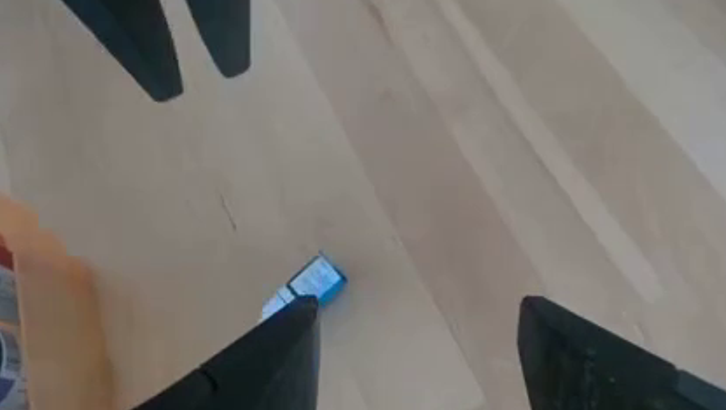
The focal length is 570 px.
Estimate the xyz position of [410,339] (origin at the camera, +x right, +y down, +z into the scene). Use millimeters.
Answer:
(22, 61, 255)

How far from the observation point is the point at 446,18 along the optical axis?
1.088ft

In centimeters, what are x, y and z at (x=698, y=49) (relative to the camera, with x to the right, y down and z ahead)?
(17.4, -8.0, 29.3)

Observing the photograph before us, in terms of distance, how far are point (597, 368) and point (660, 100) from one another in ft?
0.82

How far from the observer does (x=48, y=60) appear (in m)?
0.38

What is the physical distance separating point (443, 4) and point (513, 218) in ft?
0.46

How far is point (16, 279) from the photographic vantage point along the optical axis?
0.23 metres

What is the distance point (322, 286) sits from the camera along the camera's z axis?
0.26 metres

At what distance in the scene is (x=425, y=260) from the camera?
271mm

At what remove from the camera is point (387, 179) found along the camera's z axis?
0.29 metres

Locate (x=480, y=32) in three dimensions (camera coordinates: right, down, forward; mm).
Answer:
(66, -96, 323)

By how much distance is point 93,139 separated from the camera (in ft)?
1.12

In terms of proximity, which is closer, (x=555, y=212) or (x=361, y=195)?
(x=555, y=212)

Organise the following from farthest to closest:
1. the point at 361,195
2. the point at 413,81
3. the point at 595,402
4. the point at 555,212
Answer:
the point at 413,81 → the point at 361,195 → the point at 555,212 → the point at 595,402

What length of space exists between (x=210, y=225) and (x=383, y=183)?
0.307 feet

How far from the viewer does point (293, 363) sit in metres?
0.08

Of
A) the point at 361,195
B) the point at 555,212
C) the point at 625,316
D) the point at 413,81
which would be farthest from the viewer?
the point at 413,81

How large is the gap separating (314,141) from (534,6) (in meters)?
0.15

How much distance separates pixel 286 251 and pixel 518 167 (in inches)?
4.86

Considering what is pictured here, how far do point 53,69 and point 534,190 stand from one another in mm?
308

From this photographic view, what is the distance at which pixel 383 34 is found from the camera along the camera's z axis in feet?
1.10

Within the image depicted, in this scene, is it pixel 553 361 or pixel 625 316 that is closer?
pixel 553 361

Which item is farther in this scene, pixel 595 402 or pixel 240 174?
pixel 240 174
